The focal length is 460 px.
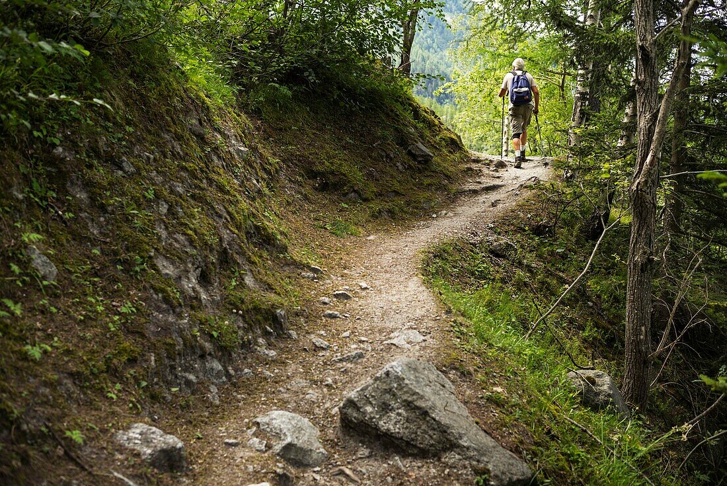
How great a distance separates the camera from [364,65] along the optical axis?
11.4 meters

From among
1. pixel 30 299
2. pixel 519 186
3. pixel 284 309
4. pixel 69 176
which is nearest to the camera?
pixel 30 299

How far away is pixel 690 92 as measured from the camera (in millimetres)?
7094

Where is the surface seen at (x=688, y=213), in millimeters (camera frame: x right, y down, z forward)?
(5884, -539, 8273)

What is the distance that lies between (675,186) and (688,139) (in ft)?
2.84

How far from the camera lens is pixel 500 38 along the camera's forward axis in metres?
20.7

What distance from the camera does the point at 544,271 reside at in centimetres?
947

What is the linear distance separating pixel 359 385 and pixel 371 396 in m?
0.40

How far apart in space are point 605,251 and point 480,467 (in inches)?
283

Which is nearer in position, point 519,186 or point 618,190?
point 618,190

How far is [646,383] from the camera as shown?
6.42 metres

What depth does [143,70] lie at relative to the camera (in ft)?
18.0

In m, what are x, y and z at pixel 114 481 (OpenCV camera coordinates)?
(-1.50, 1.43, 2.75)

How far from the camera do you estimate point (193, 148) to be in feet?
19.2

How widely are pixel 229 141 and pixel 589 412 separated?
6.16m

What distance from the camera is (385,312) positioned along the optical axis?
19.2 ft

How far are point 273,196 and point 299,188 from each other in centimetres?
108

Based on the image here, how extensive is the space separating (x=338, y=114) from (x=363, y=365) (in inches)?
307

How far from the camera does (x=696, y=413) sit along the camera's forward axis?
7.58 m

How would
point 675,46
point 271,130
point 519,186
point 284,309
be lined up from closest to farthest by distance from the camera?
point 284,309, point 675,46, point 271,130, point 519,186

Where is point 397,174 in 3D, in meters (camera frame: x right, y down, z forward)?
(0.83, -1.67, 11.19)

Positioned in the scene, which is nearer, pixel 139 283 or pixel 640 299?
pixel 139 283

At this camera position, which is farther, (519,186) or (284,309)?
(519,186)
